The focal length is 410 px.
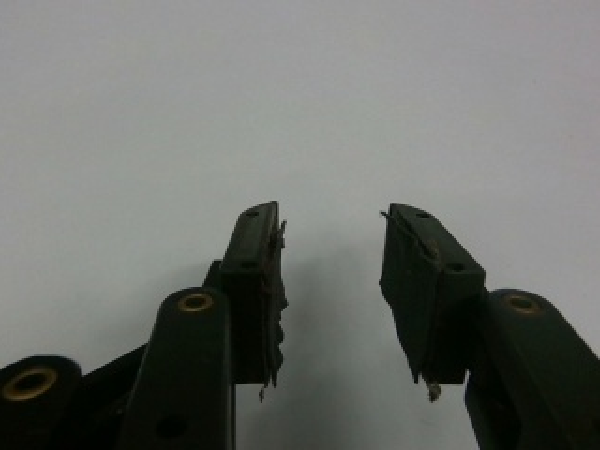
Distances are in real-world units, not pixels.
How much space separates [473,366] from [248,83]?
171 mm

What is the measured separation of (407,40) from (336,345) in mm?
173

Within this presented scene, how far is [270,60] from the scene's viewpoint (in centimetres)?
21.3

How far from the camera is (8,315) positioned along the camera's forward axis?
0.450ft

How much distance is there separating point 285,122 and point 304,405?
4.79 inches

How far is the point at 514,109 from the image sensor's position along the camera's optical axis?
19.2 centimetres

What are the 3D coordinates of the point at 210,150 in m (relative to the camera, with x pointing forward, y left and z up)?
(0.179, 0.039, 0.033)

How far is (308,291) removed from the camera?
0.143 meters

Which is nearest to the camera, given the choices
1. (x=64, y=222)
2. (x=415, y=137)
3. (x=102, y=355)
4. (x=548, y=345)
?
(x=548, y=345)

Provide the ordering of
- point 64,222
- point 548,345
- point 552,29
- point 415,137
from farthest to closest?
point 552,29 → point 415,137 → point 64,222 → point 548,345

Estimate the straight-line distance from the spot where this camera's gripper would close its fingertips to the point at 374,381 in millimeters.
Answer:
45

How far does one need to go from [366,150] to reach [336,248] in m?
0.051

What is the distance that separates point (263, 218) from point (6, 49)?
0.711ft

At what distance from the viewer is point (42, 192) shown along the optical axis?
16.5cm

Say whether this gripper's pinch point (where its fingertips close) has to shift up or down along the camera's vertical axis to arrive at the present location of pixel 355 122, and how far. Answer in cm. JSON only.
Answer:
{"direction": "up", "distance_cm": 5.5}

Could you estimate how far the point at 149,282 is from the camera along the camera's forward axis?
0.474 ft

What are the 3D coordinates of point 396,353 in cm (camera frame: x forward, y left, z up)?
(13.1, -3.1, -4.1)

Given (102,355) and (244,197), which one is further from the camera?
(244,197)

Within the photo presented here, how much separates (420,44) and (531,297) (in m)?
0.186

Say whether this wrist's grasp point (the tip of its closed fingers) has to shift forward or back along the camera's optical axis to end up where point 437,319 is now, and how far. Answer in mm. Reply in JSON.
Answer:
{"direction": "back", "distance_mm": 37}

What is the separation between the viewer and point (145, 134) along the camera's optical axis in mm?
184

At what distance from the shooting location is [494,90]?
7.85 inches

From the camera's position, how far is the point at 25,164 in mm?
174

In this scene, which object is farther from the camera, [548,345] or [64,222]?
[64,222]

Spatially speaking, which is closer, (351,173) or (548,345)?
(548,345)

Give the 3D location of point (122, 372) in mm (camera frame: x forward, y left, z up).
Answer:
(66, 29, -24)

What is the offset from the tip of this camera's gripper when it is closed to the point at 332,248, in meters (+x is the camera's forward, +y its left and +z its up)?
(0.039, -0.004, -0.001)
